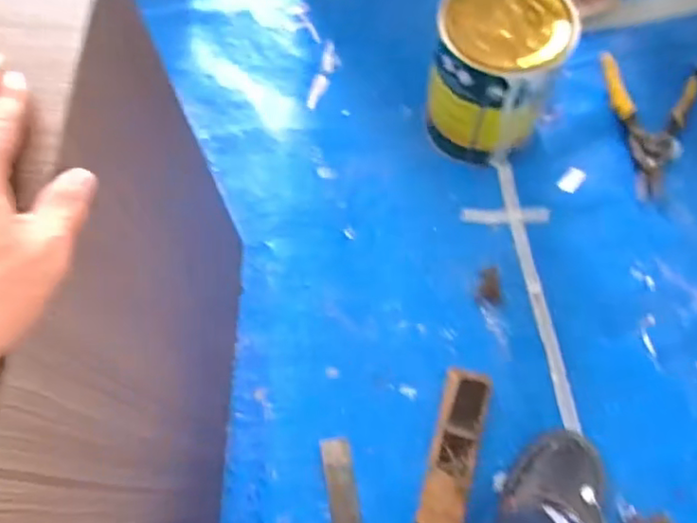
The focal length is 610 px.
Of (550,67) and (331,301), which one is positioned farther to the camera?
(331,301)

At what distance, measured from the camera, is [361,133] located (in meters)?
0.909

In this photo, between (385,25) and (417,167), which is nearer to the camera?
(417,167)

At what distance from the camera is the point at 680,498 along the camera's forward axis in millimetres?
721

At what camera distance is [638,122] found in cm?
88.3

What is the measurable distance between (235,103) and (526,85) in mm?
437

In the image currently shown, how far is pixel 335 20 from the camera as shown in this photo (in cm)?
100.8

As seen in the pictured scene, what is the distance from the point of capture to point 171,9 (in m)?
0.995

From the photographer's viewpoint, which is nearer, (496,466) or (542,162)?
(496,466)

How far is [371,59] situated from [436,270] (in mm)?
367

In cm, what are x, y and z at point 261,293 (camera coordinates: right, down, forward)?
(-11.6, 4.2, 80.9)

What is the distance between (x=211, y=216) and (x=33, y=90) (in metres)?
0.329

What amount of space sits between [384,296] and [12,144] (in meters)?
0.569

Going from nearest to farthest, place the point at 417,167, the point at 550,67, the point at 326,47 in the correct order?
1. the point at 550,67
2. the point at 417,167
3. the point at 326,47

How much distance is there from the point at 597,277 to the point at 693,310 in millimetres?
129

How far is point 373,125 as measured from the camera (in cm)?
91.2

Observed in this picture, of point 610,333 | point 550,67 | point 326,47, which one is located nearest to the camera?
point 550,67

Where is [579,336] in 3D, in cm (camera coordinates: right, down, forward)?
(29.4, 9.6, 78.9)

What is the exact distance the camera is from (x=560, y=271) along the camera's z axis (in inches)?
32.50

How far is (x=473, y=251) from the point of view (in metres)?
0.845

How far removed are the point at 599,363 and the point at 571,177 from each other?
0.265 metres

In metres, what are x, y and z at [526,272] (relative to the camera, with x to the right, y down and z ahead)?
(0.239, 0.015, 0.829)

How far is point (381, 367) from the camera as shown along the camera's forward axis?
78.6 cm
